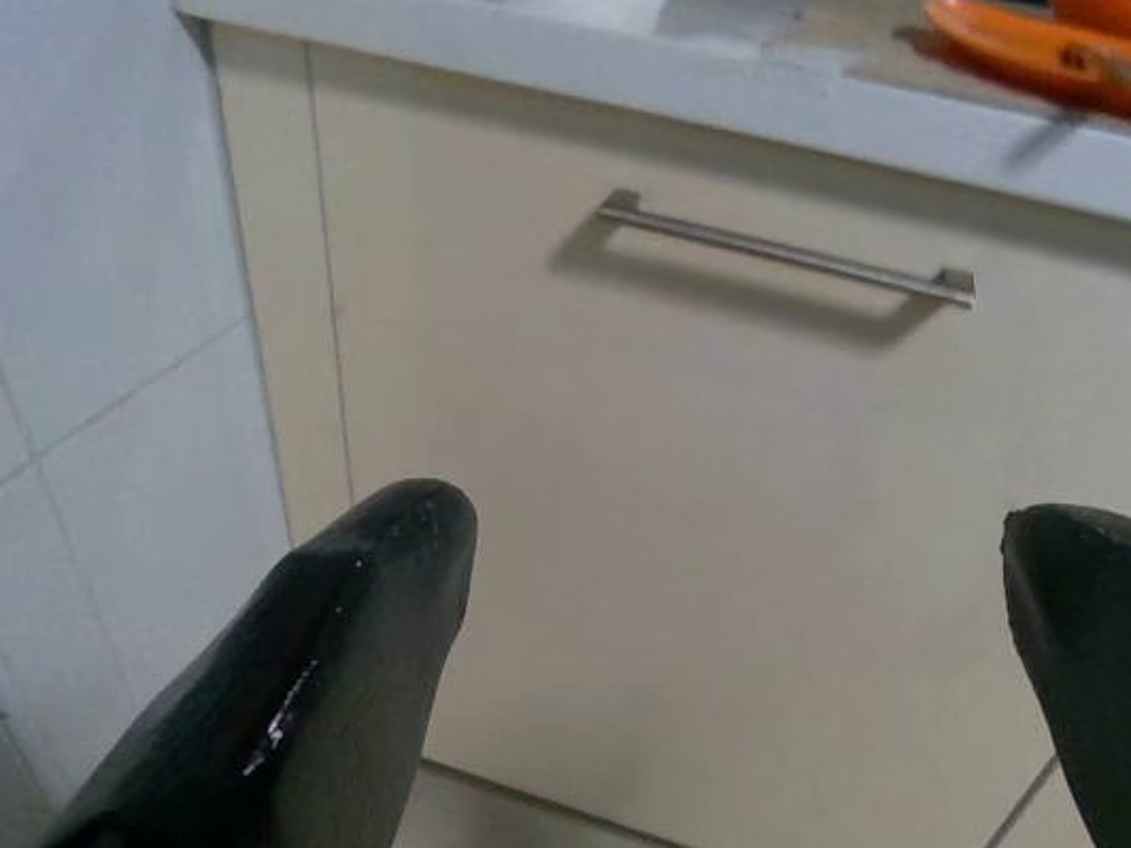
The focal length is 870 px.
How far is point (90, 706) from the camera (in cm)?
52.7
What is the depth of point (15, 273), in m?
0.403
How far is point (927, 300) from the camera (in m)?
0.444
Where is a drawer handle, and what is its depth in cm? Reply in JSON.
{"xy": [787, 251], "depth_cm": 43.5}
